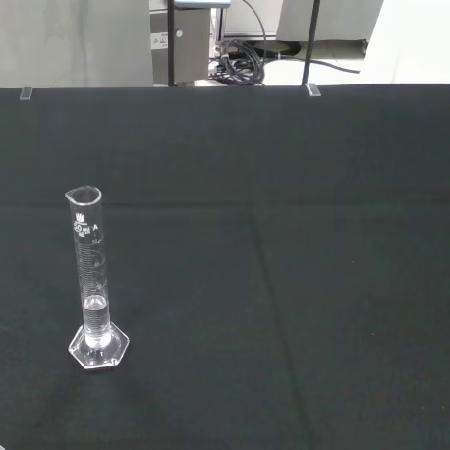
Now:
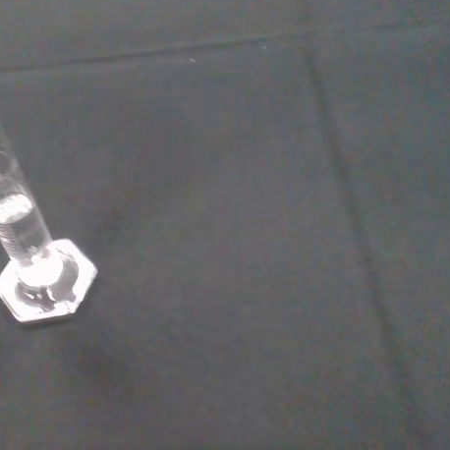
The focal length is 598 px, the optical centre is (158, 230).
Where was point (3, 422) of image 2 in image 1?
[81, 425]
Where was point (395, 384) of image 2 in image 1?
[296, 414]
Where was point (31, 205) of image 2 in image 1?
[106, 302]
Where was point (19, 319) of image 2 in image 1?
[85, 367]
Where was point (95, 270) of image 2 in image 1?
[129, 341]
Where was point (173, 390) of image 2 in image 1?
[178, 412]
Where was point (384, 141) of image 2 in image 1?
[296, 277]
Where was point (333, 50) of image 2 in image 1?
[268, 214]
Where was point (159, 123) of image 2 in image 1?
[162, 250]
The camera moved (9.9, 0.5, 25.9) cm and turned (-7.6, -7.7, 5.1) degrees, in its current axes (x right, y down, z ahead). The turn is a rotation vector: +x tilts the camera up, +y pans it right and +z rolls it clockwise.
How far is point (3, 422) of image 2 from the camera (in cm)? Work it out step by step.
Same point in image 1: (81, 425)
Lens distortion: small
Without the rotation = (81, 425) rotated by (7.6, 7.7, -5.1) degrees = (176, 342)
Shift in x = 176 - 3 = 173 px
Pixels from centre = 176 - 158 = 18 px
Depth = (focal length * move right - pixels from centre * move ahead) / shift = (598 * 9.9 - 18 * 25.9) / 173 = (5920.2 - 466.2) / 173 = 5454 / 173 = 31.5 cm
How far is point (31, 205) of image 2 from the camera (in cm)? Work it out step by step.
Same point in image 1: (106, 302)
Lens distortion: small
Without the rotation = (106, 302) rotated by (7.6, 7.7, -5.1) degrees = (190, 223)
Shift in x = 190 - 31 = 159 px
Pixels from centre = 190 - 158 = 32 px
Depth = (focal length * move right - pixels from centre * move ahead) / shift = (598 * 9.9 - 32 * 25.9) / 159 = (5920.2 - 828.8) / 159 = 5091.4 / 159 = 32.0 cm
